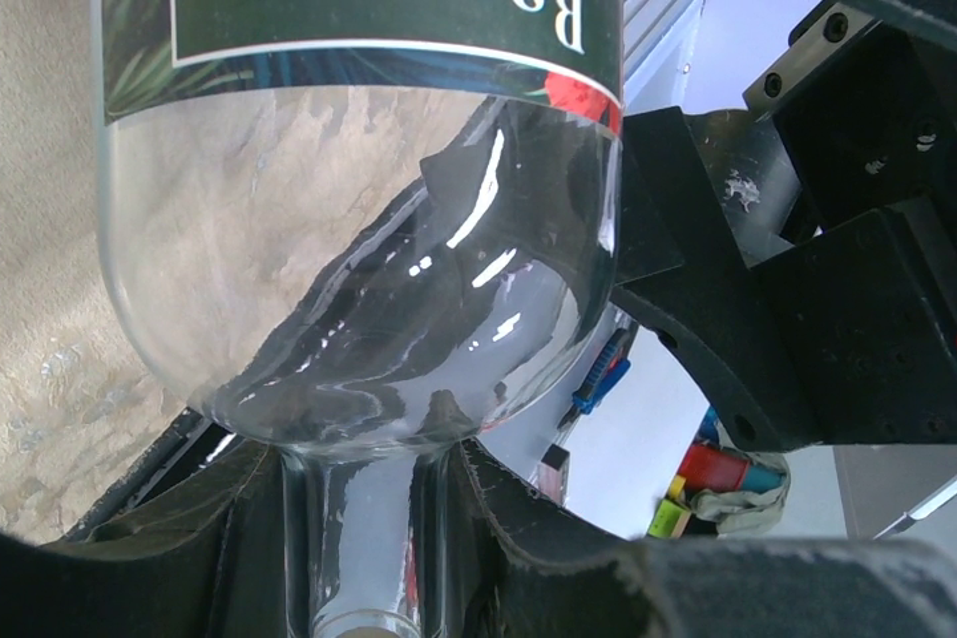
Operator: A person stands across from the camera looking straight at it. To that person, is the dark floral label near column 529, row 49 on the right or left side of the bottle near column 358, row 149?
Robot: left
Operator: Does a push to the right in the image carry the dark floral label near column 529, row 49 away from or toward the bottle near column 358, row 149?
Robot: away from
